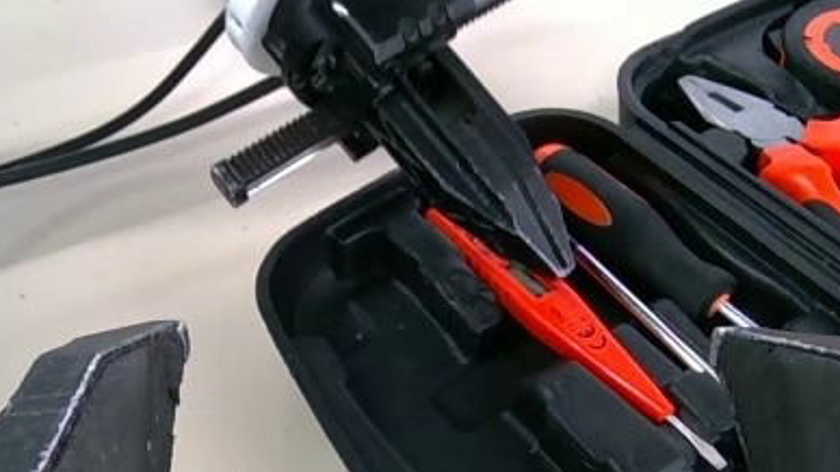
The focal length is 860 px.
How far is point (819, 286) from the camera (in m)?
0.240
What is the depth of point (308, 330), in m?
0.265
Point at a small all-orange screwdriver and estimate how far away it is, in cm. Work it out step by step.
Position in the image: (579, 328)
Edge pixels: (561, 355), (598, 318)
Apparent size = sqrt((598 - 561)**2 + (355 - 318)**2) = 52 px
Actual size ~ 1.5 cm
Depth = focal length * actual size / apparent size = 860 * 1.5 / 52 = 24.8 cm
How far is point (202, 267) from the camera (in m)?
0.306
